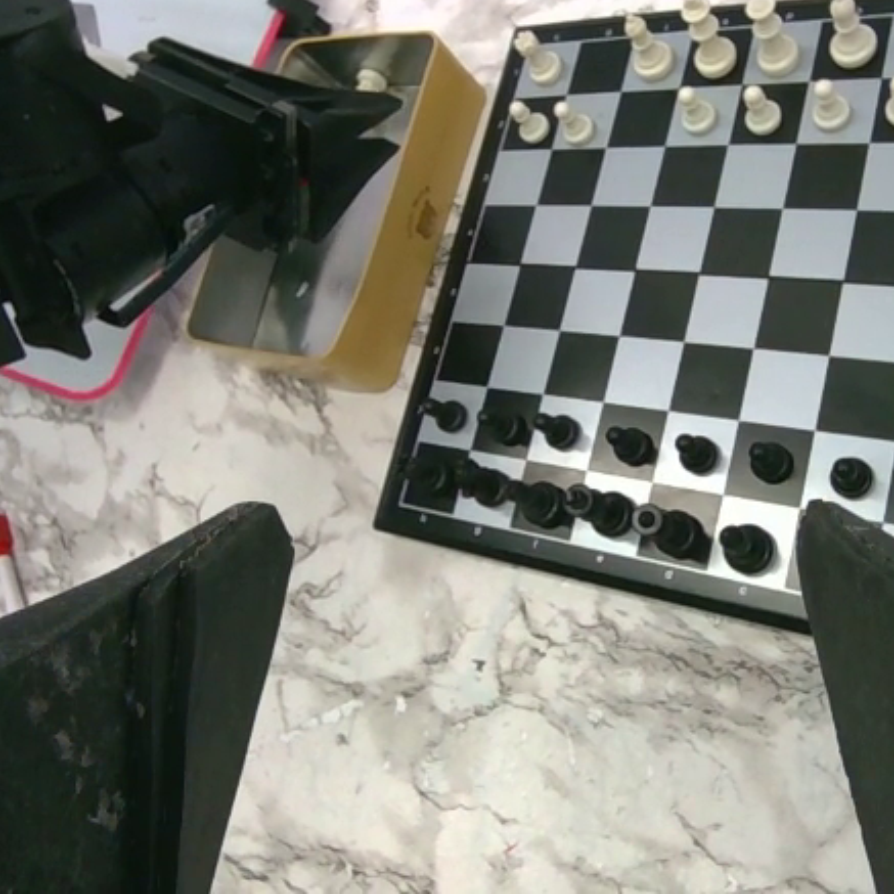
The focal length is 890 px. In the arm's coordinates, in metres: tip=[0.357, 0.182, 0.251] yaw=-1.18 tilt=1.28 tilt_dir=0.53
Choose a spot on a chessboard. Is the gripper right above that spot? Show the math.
Chessboard: at (735, 340)
Going straight down, the gripper lands at: (816, 654)
Offset right in the picture ~ -0.016 m
Offset up in the picture ~ 0.129 m
Picture right, in the arm's axes = (cos(yaw), sin(yaw)) = (cos(-1.18), sin(-1.18)) = (0.381, -0.925)
Picture up, in the arm's axes = (-sin(yaw), cos(yaw)) = (0.925, 0.381)
Move = offset right * picture right + offset up * picture up = -0.016 * (0.381, -0.925) + 0.129 * (0.925, 0.381) = (0.113, 0.064) m
New position = tip + move = (0.357, 0.182) + (0.113, 0.064) = (0.470, 0.246) m
Distance to move = sqrt(0.113**2 + 0.064**2) = 0.130 m
Lined up (within 0.02 m)? 0.130 >= 0.02, so no
